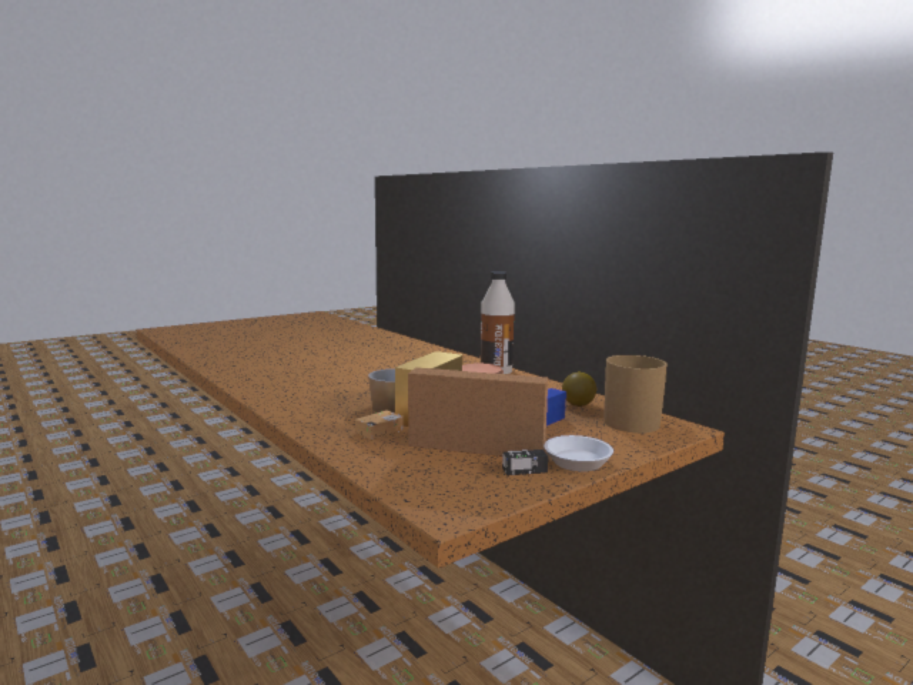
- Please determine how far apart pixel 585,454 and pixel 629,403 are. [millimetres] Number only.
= 134
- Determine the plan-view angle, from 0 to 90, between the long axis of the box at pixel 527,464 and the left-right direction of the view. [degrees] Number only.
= 11
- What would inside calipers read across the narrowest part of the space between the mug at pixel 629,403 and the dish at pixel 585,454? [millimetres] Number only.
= 102
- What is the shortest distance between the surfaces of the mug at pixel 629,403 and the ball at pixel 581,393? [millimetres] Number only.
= 37
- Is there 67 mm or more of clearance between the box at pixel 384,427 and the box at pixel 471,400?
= nope
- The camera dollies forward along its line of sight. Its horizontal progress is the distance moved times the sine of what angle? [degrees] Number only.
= 78
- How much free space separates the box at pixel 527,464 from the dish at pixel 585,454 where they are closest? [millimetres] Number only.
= 7
